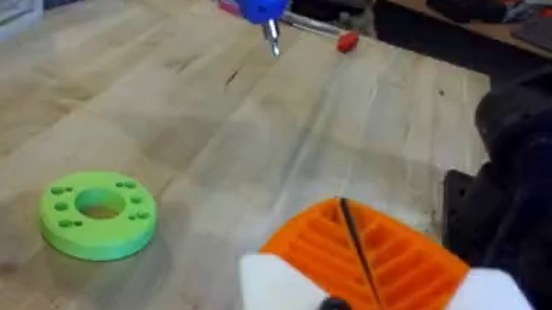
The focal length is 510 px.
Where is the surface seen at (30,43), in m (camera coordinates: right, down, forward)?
(-0.299, -0.137, 0.612)

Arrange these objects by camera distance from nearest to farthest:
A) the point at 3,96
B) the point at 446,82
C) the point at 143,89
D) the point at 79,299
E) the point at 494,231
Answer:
the point at 79,299
the point at 494,231
the point at 3,96
the point at 143,89
the point at 446,82

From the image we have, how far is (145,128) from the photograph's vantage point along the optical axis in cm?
51.9

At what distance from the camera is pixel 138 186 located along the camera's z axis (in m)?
0.408

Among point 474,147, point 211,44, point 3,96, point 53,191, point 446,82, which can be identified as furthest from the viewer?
point 446,82

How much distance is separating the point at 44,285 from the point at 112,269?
0.047 meters

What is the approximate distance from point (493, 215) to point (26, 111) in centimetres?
43.6

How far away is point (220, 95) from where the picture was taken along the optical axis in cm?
62.3

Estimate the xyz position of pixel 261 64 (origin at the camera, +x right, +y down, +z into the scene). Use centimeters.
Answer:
(-2.2, -12.5, 73.3)

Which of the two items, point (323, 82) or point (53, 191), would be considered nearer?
point (53, 191)

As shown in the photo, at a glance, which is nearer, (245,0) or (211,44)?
(245,0)

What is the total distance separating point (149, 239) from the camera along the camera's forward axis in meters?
0.379

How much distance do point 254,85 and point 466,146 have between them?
0.901ft

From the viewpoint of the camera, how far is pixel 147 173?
457 millimetres

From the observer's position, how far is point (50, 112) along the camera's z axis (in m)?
0.499

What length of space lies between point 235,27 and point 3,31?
1.159 feet

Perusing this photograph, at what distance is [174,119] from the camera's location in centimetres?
54.8

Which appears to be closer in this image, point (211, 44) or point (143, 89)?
point (143, 89)

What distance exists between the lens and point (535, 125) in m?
0.385

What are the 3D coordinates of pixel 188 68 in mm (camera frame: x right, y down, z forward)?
(-113, -111, 665)

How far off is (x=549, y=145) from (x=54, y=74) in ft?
1.576

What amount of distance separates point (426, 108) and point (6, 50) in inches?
21.51

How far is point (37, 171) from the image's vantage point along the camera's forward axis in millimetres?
418
